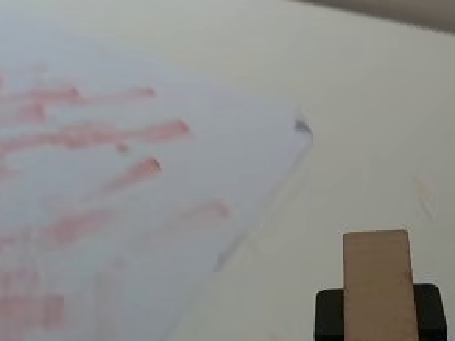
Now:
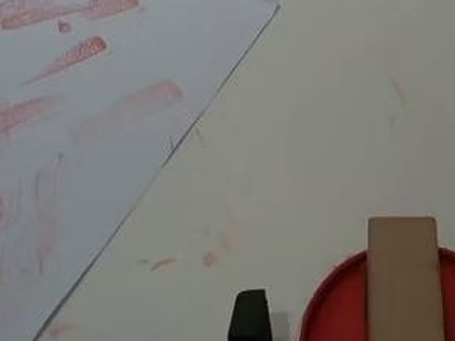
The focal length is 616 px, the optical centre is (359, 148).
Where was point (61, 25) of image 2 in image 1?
[120, 147]
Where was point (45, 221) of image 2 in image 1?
[104, 322]
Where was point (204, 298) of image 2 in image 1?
out of view
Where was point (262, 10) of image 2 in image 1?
[299, 141]
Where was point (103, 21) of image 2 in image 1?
[158, 145]
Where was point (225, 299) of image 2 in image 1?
out of view
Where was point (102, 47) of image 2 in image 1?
[156, 168]
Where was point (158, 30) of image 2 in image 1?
[206, 155]
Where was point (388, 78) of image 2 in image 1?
[410, 204]
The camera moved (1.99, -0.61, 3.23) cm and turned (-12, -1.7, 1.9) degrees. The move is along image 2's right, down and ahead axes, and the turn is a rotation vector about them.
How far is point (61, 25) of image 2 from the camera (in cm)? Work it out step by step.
Match in image 1: (120, 147)
Lens distortion: small
With the camera's turn undone = (120, 147) rotated by (12, 1.7, -1.9) degrees = (134, 25)
Shift in x = 134 − 61 = 73 px
Pixels from centre = 134 − 359 = -225 px
Depth = (focal length × move right − pixels from centre × move ahead) / shift = (616 × 1.99 − (-225) × 3.23) / 73 = (1225.84 − (-726.75)) / 73 = 1952.59 / 73 = 26.7 cm
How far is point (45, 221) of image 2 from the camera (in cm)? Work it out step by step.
Match in image 1: (104, 322)
Lens distortion: small
With the camera's turn undone = (104, 322) rotated by (12, 1.7, -1.9) degrees = (138, 195)
Shift in x = 138 − 45 = 93 px
Pixels from centre = 138 − 359 = -221 px
Depth = (focal length × move right − pixels from centre × move ahead) / shift = (616 × 1.99 − (-221) × 3.23) / 93 = (1225.84 − (-713.83)) / 93 = 1939.67 / 93 = 20.9 cm
